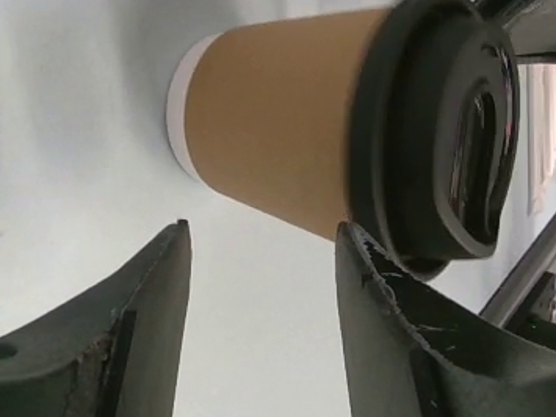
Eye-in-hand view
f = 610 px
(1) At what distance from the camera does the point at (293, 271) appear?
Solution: 299 millimetres
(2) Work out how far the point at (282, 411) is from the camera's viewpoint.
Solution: 314 millimetres
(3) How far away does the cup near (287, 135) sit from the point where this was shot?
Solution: 176 millimetres
